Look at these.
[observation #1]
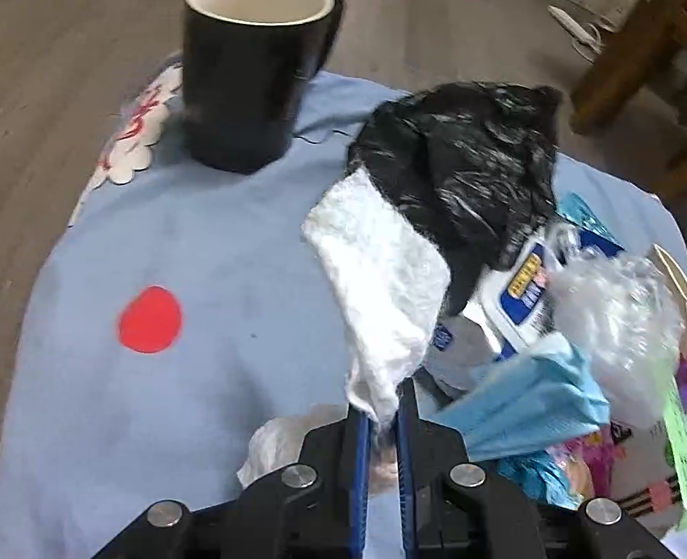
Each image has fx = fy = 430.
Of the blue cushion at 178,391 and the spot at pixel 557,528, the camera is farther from the blue cushion at 178,391.
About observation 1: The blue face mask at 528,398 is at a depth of 17.0 cm.
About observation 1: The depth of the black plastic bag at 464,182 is 24.2 cm.
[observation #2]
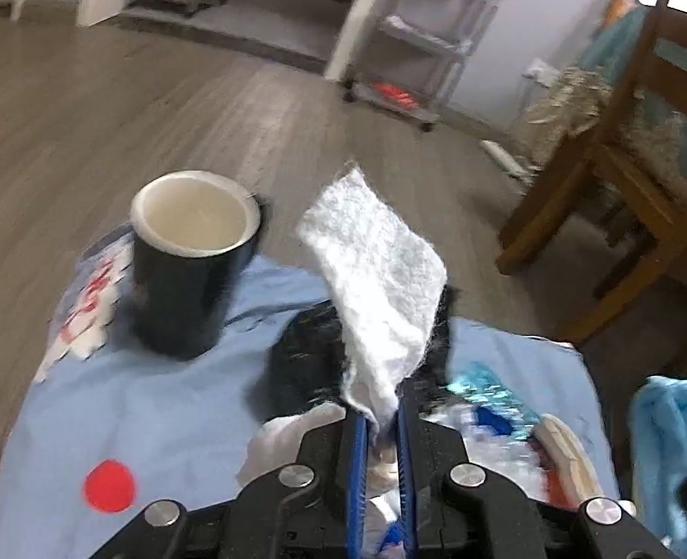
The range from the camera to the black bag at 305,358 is 28.8 cm.
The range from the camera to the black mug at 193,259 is 24.0 cm.
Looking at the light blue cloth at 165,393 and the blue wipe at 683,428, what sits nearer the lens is the blue wipe.
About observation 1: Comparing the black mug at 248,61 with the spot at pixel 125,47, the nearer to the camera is the black mug at 248,61.
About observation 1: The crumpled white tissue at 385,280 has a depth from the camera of 10.3 cm.
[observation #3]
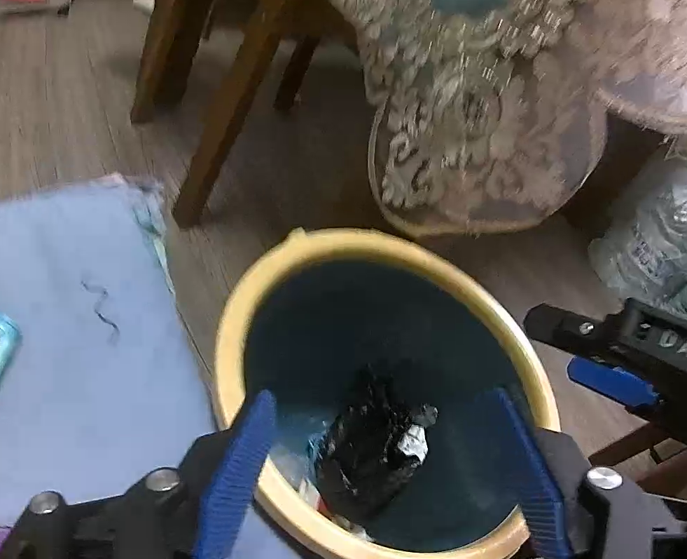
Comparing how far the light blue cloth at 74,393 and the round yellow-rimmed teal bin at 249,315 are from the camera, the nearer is the light blue cloth.
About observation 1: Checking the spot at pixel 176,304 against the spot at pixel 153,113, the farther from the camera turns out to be the spot at pixel 153,113.
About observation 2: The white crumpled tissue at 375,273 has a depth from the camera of 10.4 cm.
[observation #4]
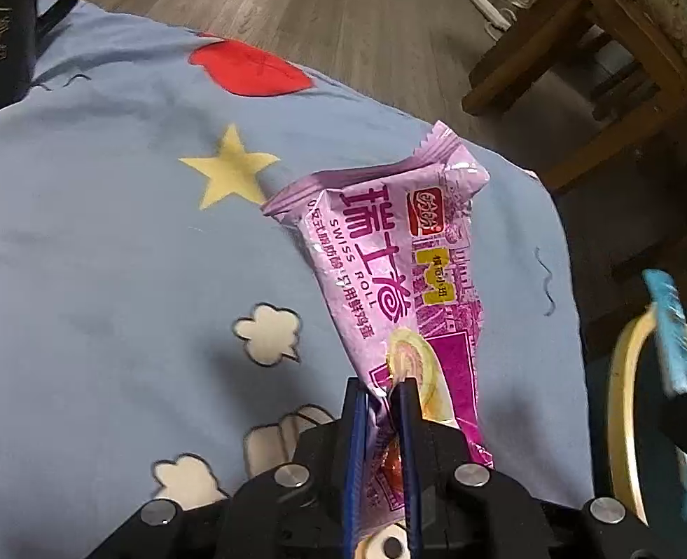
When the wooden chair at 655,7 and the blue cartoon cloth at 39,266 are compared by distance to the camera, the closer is the blue cartoon cloth.
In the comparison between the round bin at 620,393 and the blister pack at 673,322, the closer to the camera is the blister pack.
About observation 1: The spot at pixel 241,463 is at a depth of 18.8 cm.
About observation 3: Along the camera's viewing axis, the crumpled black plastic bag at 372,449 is 39.9 cm out.
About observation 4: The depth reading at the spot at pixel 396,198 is 11.7 cm.
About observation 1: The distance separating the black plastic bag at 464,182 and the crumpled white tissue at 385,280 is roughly 16.2 cm.
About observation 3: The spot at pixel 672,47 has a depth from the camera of 18.6 cm.
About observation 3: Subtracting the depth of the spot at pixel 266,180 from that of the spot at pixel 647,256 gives 23.4 cm.
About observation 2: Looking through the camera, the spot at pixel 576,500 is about 24.6 cm away.
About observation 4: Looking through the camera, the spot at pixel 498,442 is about 21.4 cm away.
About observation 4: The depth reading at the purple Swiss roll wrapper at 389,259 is 12.1 cm.
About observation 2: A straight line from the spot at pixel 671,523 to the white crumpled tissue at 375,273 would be 16.9 cm long.
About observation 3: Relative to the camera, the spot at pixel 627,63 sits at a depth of 21.7 cm.
